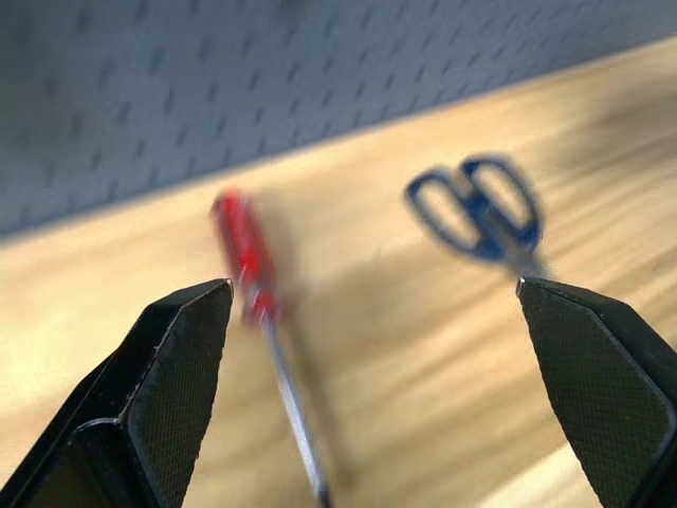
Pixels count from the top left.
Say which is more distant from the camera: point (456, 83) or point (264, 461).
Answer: point (456, 83)
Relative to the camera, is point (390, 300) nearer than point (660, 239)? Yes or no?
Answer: yes
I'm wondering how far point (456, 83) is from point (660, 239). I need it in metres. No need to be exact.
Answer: 0.18
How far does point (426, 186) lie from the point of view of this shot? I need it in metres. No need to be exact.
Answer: 0.27
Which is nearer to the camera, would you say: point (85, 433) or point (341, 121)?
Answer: point (85, 433)
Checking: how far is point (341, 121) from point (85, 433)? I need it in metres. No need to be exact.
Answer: 0.27
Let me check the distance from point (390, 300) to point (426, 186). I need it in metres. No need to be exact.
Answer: 0.09
